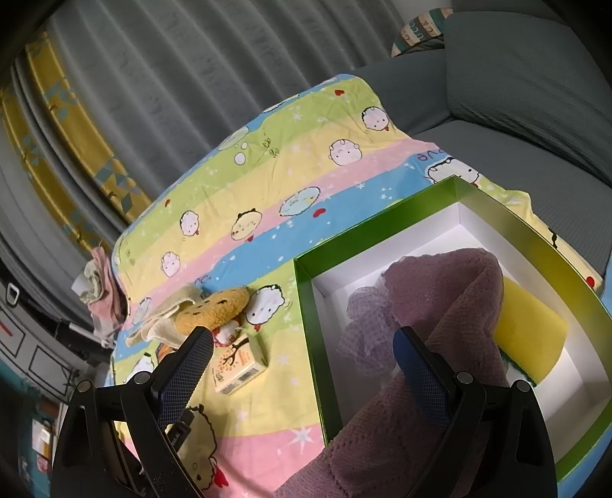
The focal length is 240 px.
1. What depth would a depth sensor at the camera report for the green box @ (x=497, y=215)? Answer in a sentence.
From the look of it, the green box @ (x=497, y=215) is 6.2 in from the camera.
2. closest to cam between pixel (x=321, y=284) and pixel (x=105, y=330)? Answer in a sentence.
Comparing how far pixel (x=321, y=284) and pixel (x=105, y=330) are from the camera, the nearer is pixel (x=321, y=284).
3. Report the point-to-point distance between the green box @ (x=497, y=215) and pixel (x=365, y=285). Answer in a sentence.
The segment joining the green box @ (x=497, y=215) and pixel (x=365, y=285) has a length of 6.4 in.
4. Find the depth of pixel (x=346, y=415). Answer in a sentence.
In camera coordinates, pixel (x=346, y=415) has a depth of 5.9 in.
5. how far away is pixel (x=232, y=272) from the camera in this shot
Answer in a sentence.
Measured from the camera, pixel (x=232, y=272) is 17.3 in away.
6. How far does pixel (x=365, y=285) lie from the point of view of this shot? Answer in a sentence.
The image puts pixel (x=365, y=285) at a depth of 10.3 in.
